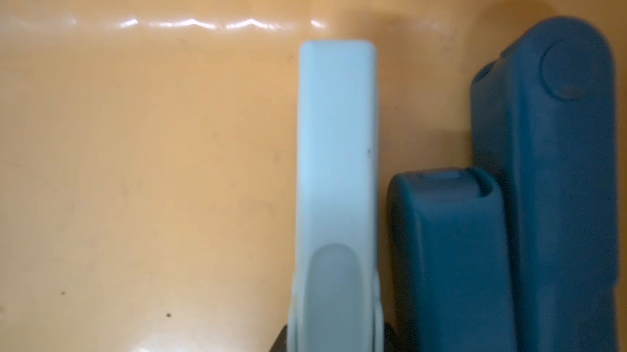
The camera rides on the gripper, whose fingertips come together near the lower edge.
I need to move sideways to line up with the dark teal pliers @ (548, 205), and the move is 5.8 centimeters to the right.
